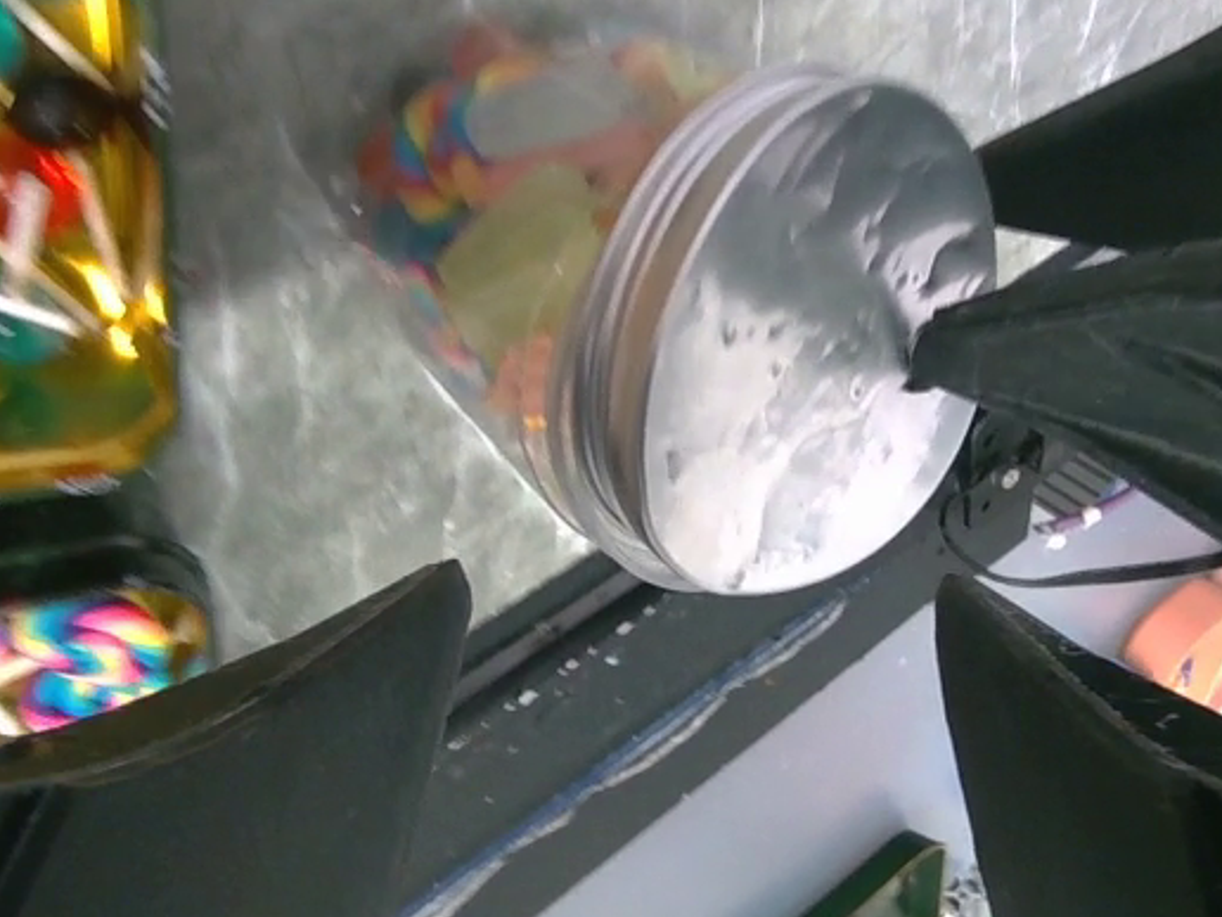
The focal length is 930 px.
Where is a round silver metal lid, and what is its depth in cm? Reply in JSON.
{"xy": [780, 451], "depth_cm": 14.3}
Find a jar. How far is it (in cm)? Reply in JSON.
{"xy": [666, 268], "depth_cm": 12.4}
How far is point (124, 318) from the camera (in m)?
0.164
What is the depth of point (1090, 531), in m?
0.518
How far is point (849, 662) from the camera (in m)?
0.418
